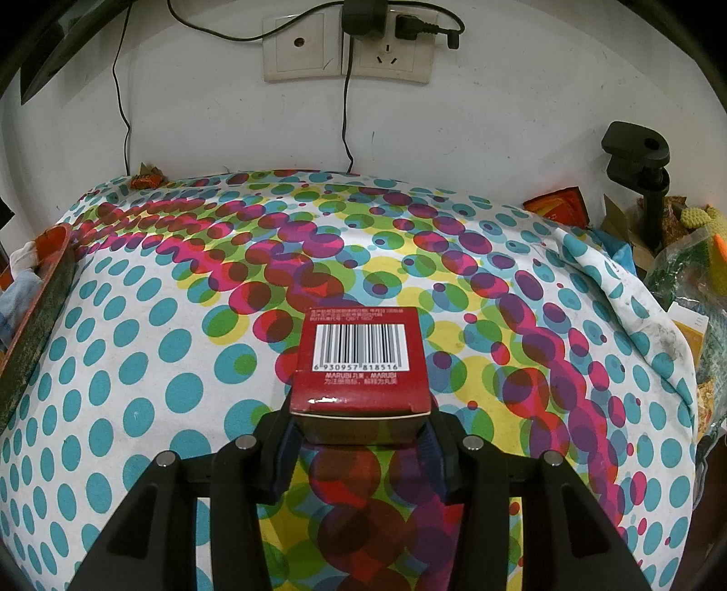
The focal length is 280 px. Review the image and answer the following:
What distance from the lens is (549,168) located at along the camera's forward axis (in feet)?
0.738

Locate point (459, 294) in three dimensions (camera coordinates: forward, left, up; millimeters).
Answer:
(175, -66, 13)

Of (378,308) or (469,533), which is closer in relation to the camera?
(469,533)

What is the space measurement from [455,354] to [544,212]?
246 mm

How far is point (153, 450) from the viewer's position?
10.1 cm

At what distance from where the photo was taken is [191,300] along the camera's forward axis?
0.166m

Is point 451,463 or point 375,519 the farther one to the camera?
point 375,519

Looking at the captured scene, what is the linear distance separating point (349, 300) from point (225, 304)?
8.0cm

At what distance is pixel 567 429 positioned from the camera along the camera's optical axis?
0.370ft

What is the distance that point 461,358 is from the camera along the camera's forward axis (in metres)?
0.144

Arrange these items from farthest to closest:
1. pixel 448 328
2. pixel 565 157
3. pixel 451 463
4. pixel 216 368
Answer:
pixel 565 157 → pixel 448 328 → pixel 216 368 → pixel 451 463

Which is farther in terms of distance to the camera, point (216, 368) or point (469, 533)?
point (216, 368)

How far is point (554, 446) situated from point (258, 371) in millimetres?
162

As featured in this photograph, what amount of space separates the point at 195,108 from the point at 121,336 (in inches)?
11.46

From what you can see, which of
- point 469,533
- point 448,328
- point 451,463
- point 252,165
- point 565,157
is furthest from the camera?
point 252,165

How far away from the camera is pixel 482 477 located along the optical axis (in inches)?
2.30

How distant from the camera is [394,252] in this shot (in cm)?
19.9

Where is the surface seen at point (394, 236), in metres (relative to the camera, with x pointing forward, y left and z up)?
(0.213, -0.028, 0.061)

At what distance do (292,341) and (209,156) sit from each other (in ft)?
1.017

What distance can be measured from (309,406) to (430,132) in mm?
279

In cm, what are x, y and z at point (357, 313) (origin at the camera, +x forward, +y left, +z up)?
(10.4, 0.0, 0.0)

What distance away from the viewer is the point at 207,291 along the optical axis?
0.171m

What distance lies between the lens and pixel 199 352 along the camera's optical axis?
0.462 feet
